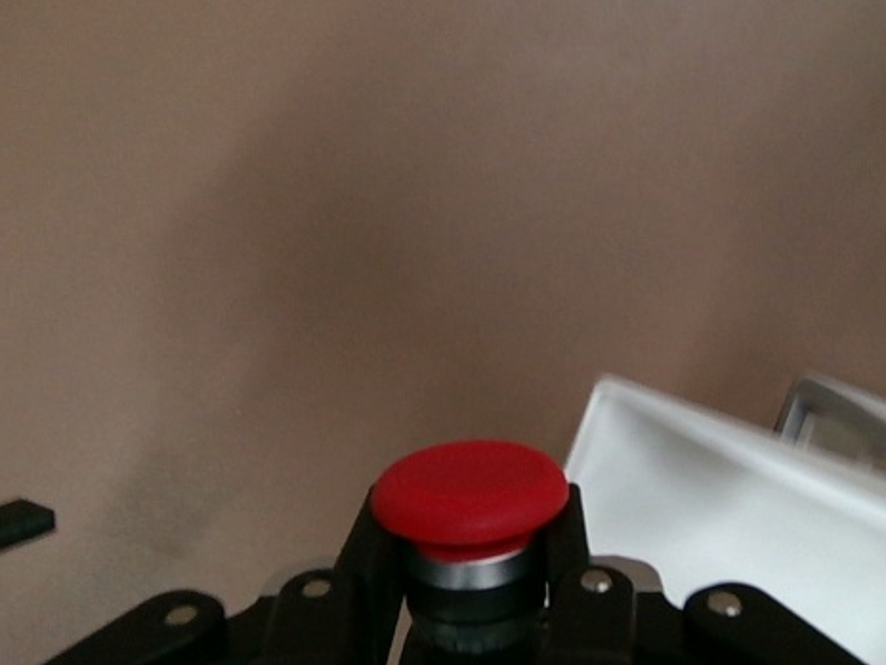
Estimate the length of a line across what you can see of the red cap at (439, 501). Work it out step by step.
Actual size ≈ 3.7 cm
Edge pixels: (371, 501), (566, 501)
Size in pixels = 566 - 371 = 195 px
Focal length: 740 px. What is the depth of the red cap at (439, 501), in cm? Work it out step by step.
Distance = focal length * actual size / size in pixels = 740 * 3.7 / 195 = 14.0 cm
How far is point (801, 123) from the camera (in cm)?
36.9
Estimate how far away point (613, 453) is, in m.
0.233
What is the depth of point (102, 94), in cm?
39.3
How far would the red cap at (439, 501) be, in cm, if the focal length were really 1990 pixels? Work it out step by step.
Distance = focal length * actual size / size in pixels = 1990 * 3.7 / 195 = 37.8 cm
